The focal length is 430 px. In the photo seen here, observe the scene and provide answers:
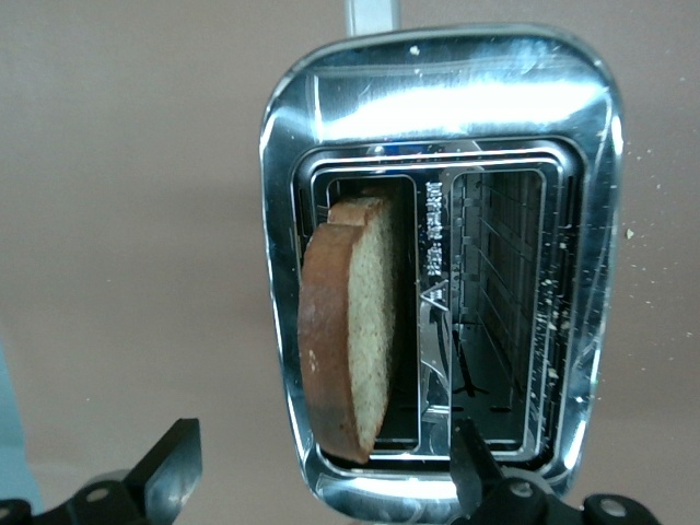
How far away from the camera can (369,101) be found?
16.2 centimetres

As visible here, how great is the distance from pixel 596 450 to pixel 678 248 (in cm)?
20.6

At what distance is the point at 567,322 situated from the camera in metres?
0.185

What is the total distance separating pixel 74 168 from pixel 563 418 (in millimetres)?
419

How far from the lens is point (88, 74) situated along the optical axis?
0.348m

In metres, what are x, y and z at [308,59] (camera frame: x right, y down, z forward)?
(-0.017, -0.081, 0.164)

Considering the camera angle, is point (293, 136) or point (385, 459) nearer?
point (293, 136)

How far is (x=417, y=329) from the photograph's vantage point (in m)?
0.193

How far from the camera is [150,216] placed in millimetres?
380

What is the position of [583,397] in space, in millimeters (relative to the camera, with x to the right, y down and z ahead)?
(108, 61, 197)

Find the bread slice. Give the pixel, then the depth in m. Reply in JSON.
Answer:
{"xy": [350, 328], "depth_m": 0.148}

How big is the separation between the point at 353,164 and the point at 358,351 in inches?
2.90

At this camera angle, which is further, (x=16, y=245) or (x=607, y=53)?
(x=16, y=245)

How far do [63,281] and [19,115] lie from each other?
0.500 feet

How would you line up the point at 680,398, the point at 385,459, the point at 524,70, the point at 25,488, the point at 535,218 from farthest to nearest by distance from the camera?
1. the point at 25,488
2. the point at 680,398
3. the point at 385,459
4. the point at 535,218
5. the point at 524,70

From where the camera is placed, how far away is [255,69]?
1.096 feet

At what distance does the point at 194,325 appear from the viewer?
40.9 cm

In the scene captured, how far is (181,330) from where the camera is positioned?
1.354 ft
